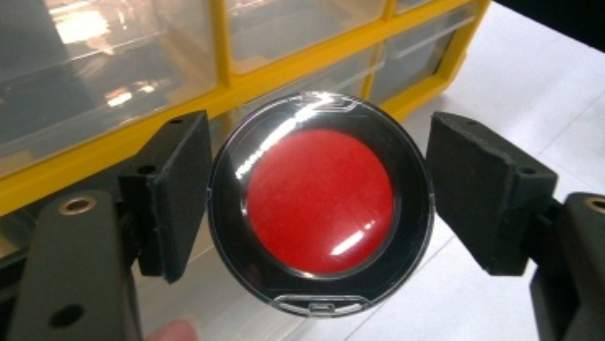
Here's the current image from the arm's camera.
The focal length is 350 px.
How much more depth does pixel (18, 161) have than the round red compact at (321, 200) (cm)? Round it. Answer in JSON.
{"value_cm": 5}
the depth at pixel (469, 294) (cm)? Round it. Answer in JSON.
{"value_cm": 25}
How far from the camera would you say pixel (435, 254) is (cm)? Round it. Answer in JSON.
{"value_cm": 26}
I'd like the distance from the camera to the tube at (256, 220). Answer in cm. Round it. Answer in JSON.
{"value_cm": null}
